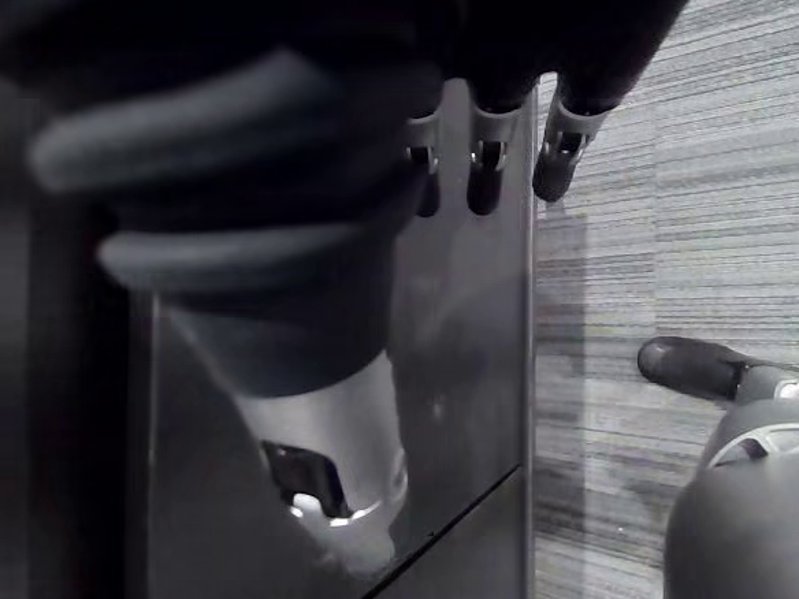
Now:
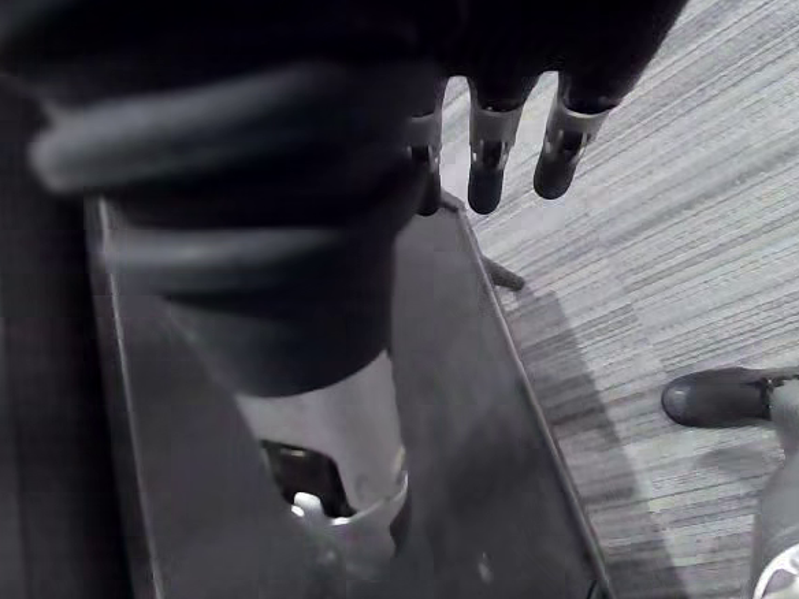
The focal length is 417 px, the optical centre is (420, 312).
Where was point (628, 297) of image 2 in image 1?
[655, 246]
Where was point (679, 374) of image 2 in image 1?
[667, 333]
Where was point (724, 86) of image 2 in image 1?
out of view
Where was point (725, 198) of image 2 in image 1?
[797, 180]
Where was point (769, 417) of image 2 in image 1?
[732, 395]
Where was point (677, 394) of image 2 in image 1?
[656, 350]
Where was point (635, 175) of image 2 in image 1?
[721, 122]
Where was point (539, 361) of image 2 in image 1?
[545, 279]
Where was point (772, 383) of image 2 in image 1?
[749, 367]
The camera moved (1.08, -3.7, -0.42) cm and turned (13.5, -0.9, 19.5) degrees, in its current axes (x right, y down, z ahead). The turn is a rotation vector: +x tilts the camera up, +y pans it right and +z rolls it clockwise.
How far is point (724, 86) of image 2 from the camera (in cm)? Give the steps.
Match in image 1: out of view, so can't triangulate
Depth ≈ 53.3 cm
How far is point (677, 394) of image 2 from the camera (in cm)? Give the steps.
Match in image 1: (656, 350)
Lens distortion: small
Corrected for the turn = (656, 350) rotated by (-13.5, 0.9, -19.5) degrees = (687, 365)
Disparity in y = 365 − 394 = -29 px
Pixels from centre = 365 − 312 = 53 px
Depth = (focal length × move down − pixels from centre × move ahead) / disparity = (417 × (-3.7) − 53 × (-0.42)) / (-29) = (-1542.9 − (-22.26)) / (-29) = -1520.64 / (-29) = 52.4 cm
